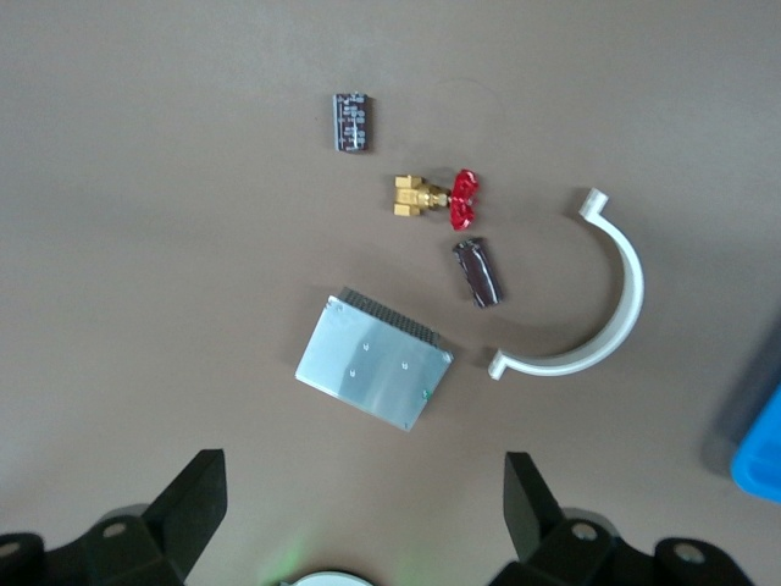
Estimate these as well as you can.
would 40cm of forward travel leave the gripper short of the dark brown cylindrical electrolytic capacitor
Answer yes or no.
No.
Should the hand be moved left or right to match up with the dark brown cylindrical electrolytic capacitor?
right
